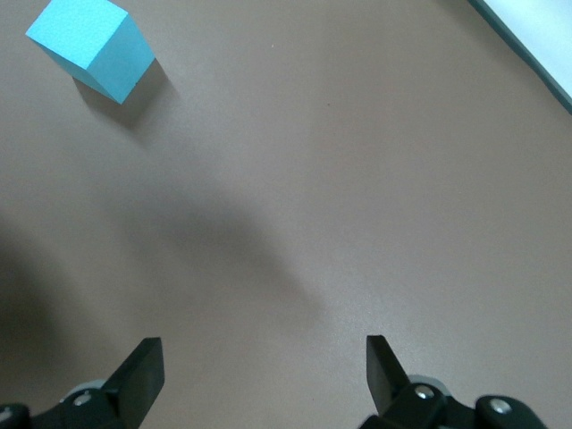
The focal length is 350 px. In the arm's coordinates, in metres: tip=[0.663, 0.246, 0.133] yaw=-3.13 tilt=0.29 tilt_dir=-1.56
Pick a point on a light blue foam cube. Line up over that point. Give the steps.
Light blue foam cube: pixel (92, 37)
Where the gripper would land: (274, 311)
Offset right in the picture ≈ -0.139 m
Offset up in the picture ≈ 0.220 m
Picture right, in the arm's axes = (cos(yaw), sin(yaw)) = (cos(-3.13), sin(-3.13)) = (-1.000, -0.012)
Picture up, in the arm's axes = (-sin(yaw), cos(yaw)) = (0.012, -1.000)
Move = offset right * picture right + offset up * picture up = -0.139 * (-1.000, -0.012) + 0.220 * (0.012, -1.000) = (0.142, -0.218) m
New position = tip + move = (0.663, 0.246) + (0.142, -0.218) = (0.805, 0.028) m
Length of the move = sqrt(0.142^2 + (-0.218)^2) = 0.260 m
Already lined up (within 0.02 m)? 0.260 >= 0.02, so no
